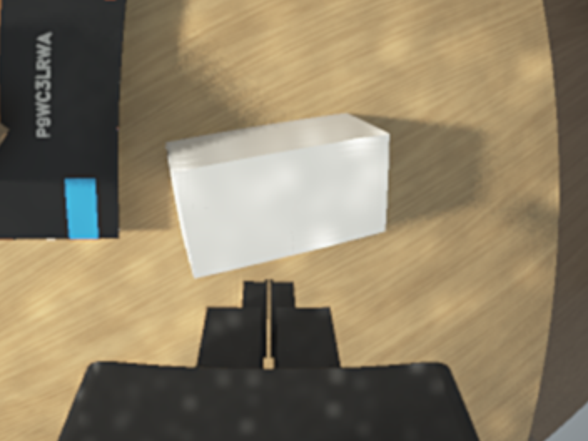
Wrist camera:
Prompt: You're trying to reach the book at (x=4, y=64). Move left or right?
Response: left

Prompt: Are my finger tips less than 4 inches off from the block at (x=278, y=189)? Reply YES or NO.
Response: YES

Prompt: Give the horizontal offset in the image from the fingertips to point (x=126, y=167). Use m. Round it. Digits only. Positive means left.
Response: +0.08

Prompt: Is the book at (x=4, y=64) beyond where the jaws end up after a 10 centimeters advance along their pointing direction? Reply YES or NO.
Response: NO

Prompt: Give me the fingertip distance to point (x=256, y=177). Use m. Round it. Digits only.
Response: 0.06

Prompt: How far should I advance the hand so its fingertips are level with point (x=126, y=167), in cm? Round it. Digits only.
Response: 7

